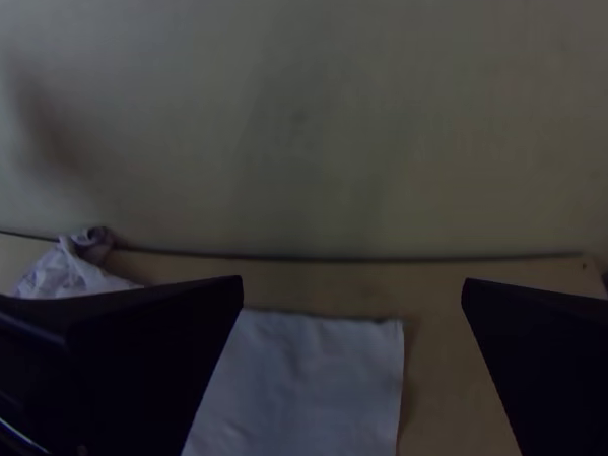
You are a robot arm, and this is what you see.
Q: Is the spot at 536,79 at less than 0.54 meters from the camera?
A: yes
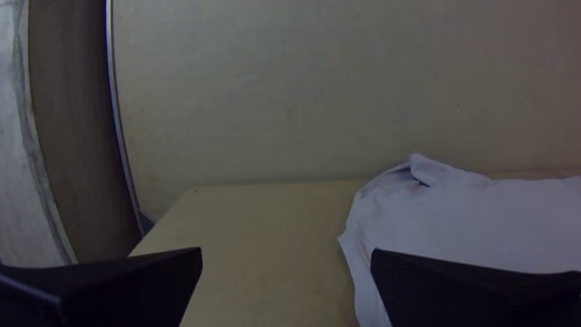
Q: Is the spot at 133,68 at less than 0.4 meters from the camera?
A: no
